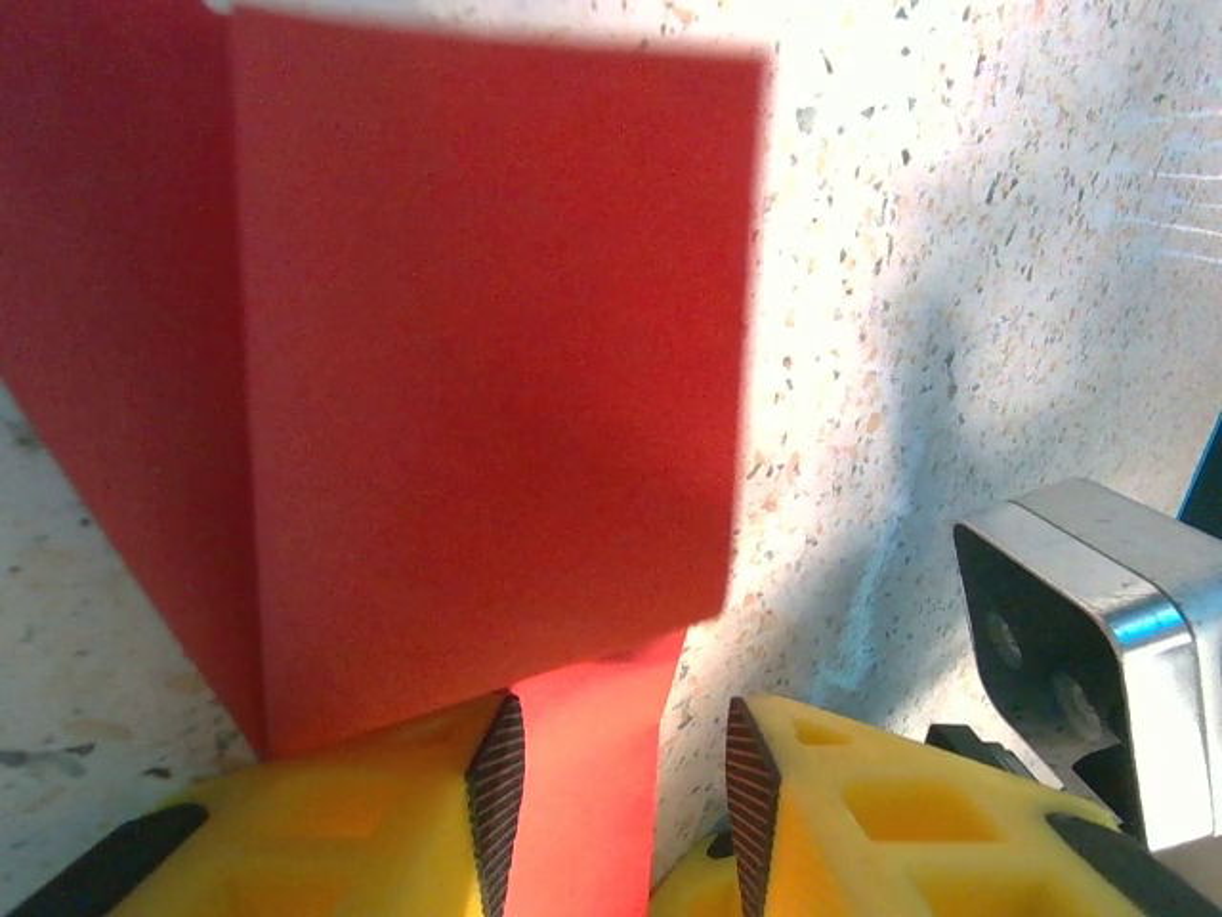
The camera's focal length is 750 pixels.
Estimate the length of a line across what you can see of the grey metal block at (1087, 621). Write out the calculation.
Physical span ≈ 4.7 cm
Opposite edges: (1087, 480), (1087, 784)
Apparent span = 784 - 480 = 304 px
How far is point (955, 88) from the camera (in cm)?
11.7
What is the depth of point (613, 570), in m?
0.091
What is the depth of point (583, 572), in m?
0.087
